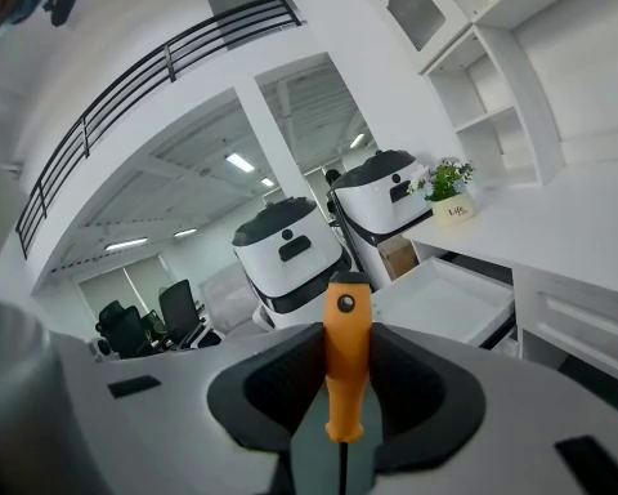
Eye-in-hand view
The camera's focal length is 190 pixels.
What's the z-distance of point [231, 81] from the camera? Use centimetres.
About 146.8 centimetres from the camera.

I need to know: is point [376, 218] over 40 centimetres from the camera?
yes

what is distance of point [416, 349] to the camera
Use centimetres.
7.1 centimetres from the camera.

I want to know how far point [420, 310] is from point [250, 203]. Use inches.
I get 194.2 inches.

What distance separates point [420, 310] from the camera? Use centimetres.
About 52.0 centimetres from the camera.

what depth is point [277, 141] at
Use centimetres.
161.2 centimetres.

